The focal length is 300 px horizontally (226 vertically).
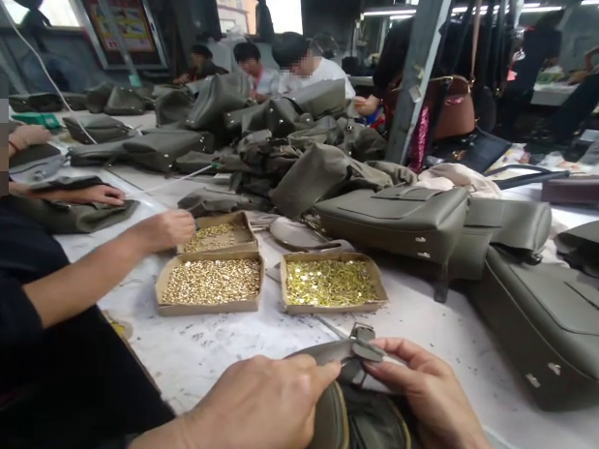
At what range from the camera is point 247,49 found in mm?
2068

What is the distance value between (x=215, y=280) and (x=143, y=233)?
16.1 centimetres

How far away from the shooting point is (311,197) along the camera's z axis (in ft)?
2.210

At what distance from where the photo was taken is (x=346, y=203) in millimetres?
622

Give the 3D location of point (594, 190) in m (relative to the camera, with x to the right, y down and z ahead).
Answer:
(0.859, -0.129, 0.830)

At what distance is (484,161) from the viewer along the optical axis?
0.780 meters

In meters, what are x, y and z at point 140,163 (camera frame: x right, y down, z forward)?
(-0.537, -0.277, 1.066)

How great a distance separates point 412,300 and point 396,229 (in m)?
0.174

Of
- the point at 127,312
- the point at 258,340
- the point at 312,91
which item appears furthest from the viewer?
the point at 312,91

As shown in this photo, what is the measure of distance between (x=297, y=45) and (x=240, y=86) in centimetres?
70.4

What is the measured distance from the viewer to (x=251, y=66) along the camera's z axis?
2162 mm

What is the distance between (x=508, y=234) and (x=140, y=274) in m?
0.664

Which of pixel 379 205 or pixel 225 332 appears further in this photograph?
pixel 379 205

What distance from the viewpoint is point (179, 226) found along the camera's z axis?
523 mm

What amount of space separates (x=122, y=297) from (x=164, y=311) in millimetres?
100

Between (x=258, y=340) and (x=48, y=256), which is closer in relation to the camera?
(x=258, y=340)

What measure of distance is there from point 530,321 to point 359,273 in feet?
0.880

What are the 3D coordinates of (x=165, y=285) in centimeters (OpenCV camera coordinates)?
(-22.8, 14.1, 53.4)

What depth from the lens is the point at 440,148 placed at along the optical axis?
0.842 metres

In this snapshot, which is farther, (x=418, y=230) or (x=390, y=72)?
(x=390, y=72)

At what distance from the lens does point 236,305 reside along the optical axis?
493 mm

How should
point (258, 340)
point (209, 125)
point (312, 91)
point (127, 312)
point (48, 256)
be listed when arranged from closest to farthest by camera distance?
1. point (258, 340)
2. point (127, 312)
3. point (48, 256)
4. point (312, 91)
5. point (209, 125)

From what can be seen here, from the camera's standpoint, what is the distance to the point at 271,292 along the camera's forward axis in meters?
0.536
